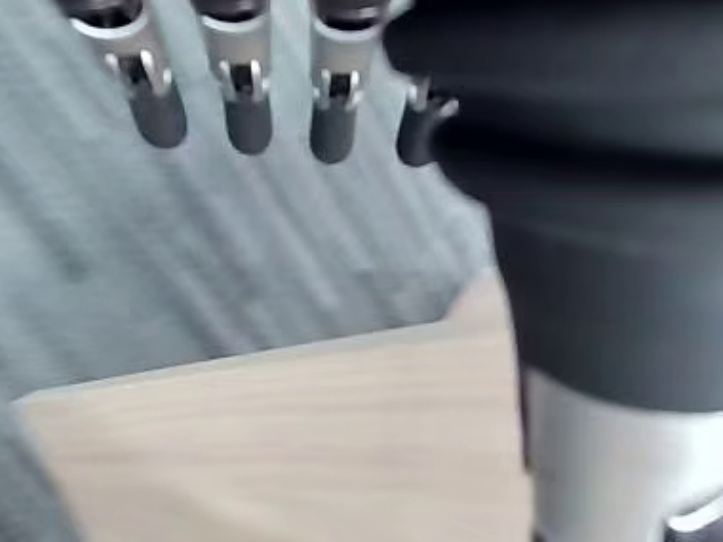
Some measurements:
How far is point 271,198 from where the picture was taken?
The depth of point 271,198 is 36.1 inches.
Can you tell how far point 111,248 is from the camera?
Point 111,248 has a depth from the camera of 26.7 inches.
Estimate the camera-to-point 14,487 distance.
Looking through the camera, point 14,487 is about 21.8 inches away.
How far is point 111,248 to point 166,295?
As the crow flies, point 111,248 to point 166,295 is 3.7 inches.
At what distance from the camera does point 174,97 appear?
In camera coordinates, point 174,97 has a depth of 6.5 inches.
